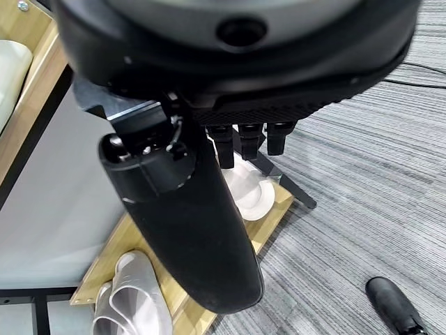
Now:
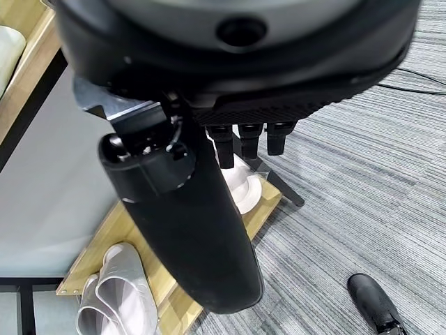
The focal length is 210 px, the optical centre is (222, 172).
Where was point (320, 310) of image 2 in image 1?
[338, 315]
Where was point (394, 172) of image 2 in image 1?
[410, 171]
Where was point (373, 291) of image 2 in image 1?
[393, 295]
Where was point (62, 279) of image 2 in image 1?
[75, 288]
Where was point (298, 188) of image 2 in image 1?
[309, 190]
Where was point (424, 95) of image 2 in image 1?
[437, 90]
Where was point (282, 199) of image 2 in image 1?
[294, 201]
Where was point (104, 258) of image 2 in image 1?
[116, 267]
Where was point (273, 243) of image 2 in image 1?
[286, 246]
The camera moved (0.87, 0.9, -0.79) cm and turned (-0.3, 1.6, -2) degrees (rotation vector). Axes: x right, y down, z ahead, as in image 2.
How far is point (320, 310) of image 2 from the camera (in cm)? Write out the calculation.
Same point in image 1: (338, 315)
Lens distortion: small
Corrected for the turn = (338, 315) rotated by (0.3, -1.6, 2) degrees = (325, 315)
Parallax in x = 325 - 320 = 5 px, too small to triangulate
Depth ≈ 54.1 cm
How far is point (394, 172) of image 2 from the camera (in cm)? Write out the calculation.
Same point in image 1: (410, 171)
Lens distortion: small
Corrected for the turn = (410, 171) rotated by (0.3, -1.6, 2) degrees = (400, 176)
Parallax in x = 400 - 394 = 6 px, too small to triangulate
Depth ≈ 56.4 cm
